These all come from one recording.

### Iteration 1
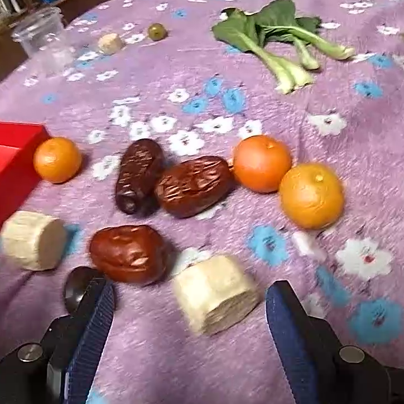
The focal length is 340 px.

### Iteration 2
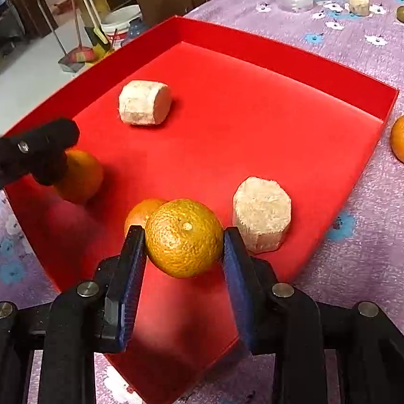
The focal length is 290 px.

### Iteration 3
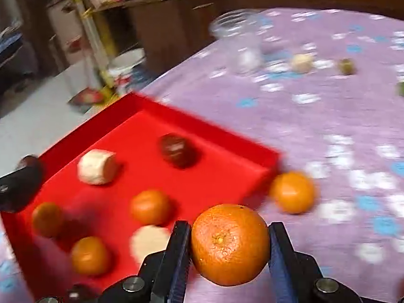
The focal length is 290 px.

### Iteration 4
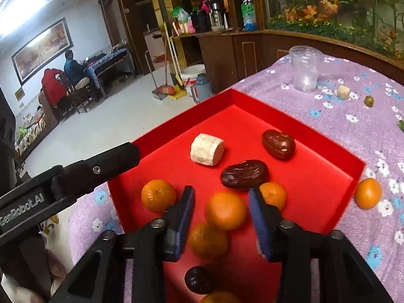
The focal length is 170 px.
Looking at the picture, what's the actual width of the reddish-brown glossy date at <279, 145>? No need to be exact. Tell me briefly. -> About 3 cm.
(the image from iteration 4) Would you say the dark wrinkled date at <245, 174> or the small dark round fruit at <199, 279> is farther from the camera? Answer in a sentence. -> The dark wrinkled date is the farther one.
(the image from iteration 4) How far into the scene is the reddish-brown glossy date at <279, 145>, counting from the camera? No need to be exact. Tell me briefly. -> Approximately 19 cm.
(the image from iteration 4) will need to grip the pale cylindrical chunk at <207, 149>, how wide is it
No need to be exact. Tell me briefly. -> Close to 4 cm.
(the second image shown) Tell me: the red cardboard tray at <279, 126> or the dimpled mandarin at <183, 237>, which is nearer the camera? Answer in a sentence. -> That's the dimpled mandarin.
